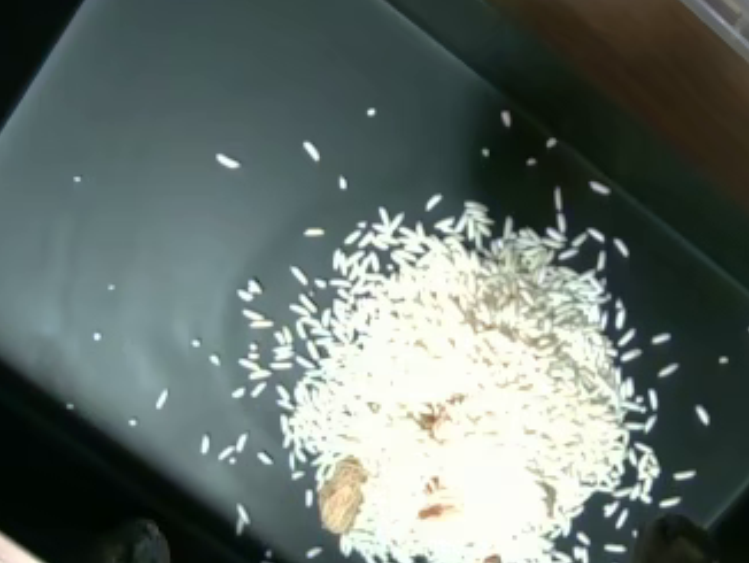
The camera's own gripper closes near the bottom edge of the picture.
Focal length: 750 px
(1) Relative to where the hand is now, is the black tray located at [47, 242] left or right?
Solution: Left, I think.
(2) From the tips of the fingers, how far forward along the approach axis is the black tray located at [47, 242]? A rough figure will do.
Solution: 5 inches from the fingertips.
